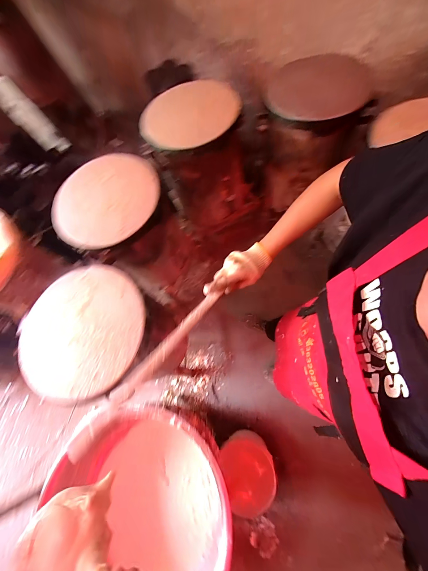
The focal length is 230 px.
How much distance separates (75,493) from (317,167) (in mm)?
1275

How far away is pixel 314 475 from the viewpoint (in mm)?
1140

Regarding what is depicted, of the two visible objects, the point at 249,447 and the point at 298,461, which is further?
the point at 298,461

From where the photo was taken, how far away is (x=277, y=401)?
4.392 ft

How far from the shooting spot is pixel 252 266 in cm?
50.0

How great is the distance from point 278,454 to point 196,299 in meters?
1.00

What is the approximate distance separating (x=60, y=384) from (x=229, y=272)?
0.56 metres

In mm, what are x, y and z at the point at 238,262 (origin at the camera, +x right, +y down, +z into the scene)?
(54, -51, 501)

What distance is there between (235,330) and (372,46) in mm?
1595

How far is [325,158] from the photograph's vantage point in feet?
3.21

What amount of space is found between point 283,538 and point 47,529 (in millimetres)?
1296

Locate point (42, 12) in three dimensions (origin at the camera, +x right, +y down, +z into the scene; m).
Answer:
(-1.025, -1.631, 1.372)

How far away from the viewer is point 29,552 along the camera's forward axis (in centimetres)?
30.3

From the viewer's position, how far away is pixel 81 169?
772 millimetres

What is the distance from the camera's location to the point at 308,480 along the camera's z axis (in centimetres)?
113.7

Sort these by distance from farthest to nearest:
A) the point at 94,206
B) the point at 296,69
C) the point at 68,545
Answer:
the point at 296,69
the point at 94,206
the point at 68,545

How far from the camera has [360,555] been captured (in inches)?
42.19

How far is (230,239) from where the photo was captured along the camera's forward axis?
1.57 m

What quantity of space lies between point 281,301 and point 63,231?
4.065 feet

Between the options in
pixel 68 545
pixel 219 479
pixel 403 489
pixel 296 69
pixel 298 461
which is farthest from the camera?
pixel 298 461

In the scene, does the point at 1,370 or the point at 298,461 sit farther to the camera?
the point at 1,370

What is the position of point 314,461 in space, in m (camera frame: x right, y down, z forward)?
(0.511, 0.894, 1.162)

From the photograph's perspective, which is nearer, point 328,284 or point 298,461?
point 328,284
